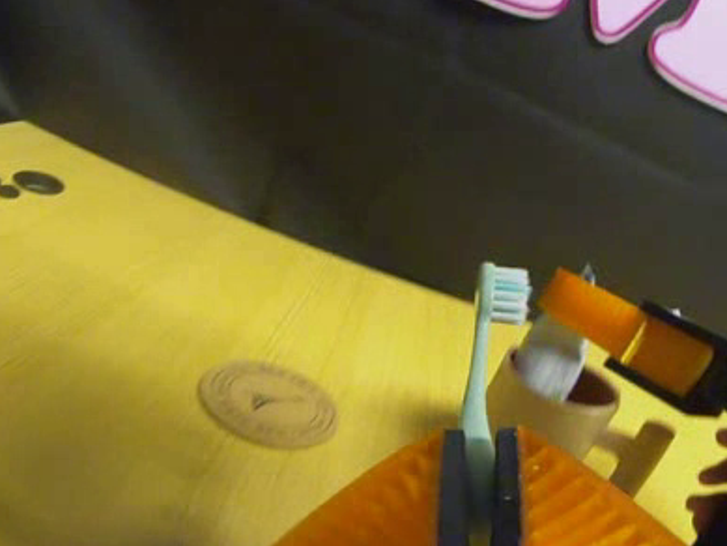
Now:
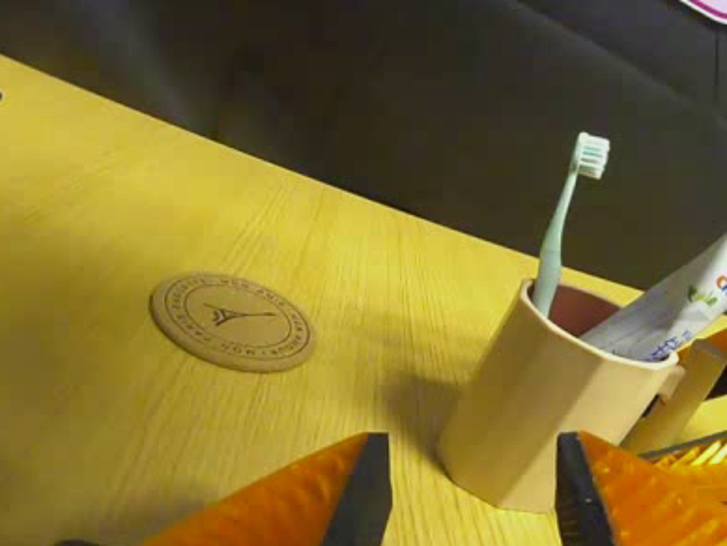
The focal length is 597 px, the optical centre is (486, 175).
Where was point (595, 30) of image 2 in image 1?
[610, 123]
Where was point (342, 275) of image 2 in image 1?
[369, 360]
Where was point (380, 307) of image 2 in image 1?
[403, 387]
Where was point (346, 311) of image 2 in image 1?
[371, 392]
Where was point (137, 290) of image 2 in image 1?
[187, 378]
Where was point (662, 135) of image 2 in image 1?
[679, 222]
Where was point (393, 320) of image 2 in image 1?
[413, 398]
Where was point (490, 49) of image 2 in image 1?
[511, 145]
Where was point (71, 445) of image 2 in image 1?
[130, 509]
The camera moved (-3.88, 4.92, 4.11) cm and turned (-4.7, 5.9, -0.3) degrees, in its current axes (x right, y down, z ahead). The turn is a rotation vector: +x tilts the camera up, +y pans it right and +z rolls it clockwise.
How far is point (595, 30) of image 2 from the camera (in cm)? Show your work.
In image 1: (610, 123)
Lens distortion: too large to triangulate
Depth by eye ≈ 54.0 cm
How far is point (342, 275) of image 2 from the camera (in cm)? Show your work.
In image 1: (369, 360)
Lens distortion: too large to triangulate
Depth by eye ≈ 40.6 cm
